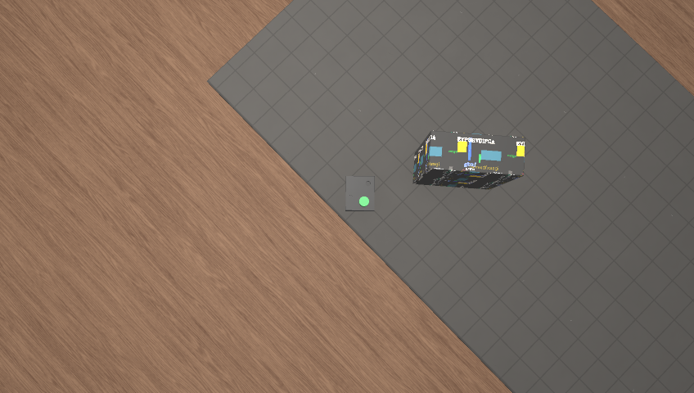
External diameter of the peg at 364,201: 17 mm
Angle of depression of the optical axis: 85 degrees
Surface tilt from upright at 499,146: 90 degrees
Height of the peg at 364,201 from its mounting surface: 20 mm
